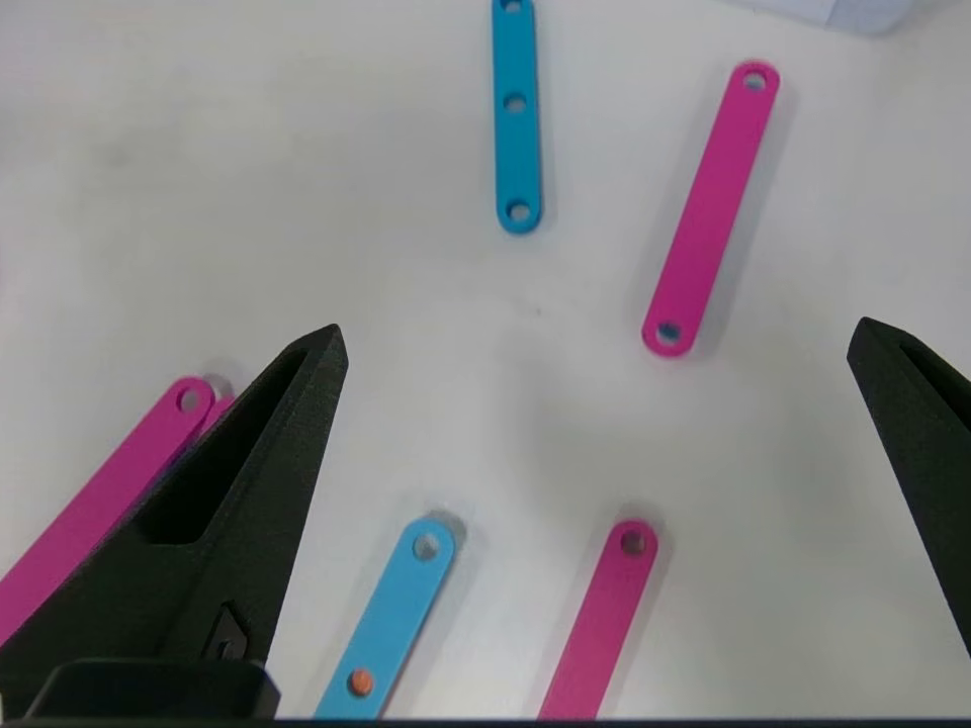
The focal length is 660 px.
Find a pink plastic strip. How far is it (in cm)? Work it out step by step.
Pixel: (692, 264)
Endpoints: (686, 200), (735, 217)
Size in pixels = sqrt((735 - 686)^2 + (217 - 200)^2) = 52 px
True size: about 2.0 cm
Distance from the camera = focal length * true size / size in pixels = 660 * 2.0 / 52 = 25.4 cm
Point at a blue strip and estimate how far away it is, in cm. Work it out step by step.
Pixel: (409, 584)
Endpoints: (364, 612), (416, 638)
Size in pixels = sqrt((416 - 364)^2 + (638 - 612)^2) = 58 px
True size: about 2.0 cm
Distance from the camera = focal length * true size / size in pixels = 660 * 2.0 / 58 = 22.8 cm
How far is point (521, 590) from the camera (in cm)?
23.6
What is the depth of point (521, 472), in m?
0.247
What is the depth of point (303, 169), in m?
0.287
